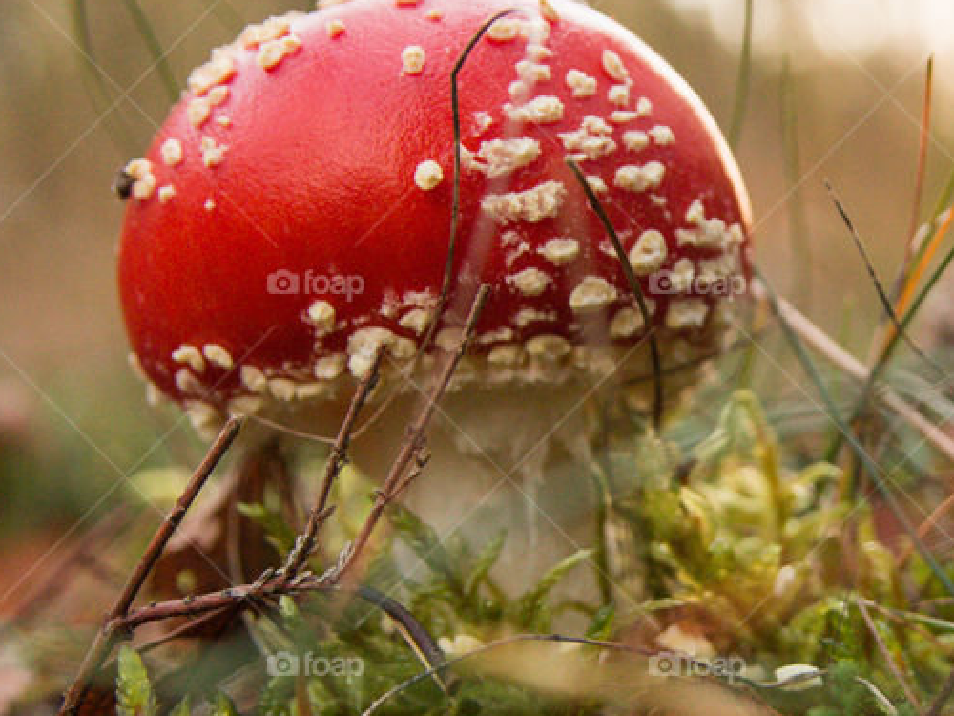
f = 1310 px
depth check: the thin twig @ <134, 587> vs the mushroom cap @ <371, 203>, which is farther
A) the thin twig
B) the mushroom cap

B) the mushroom cap

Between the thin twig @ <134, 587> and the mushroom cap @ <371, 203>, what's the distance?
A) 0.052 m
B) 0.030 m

A) 0.052 m

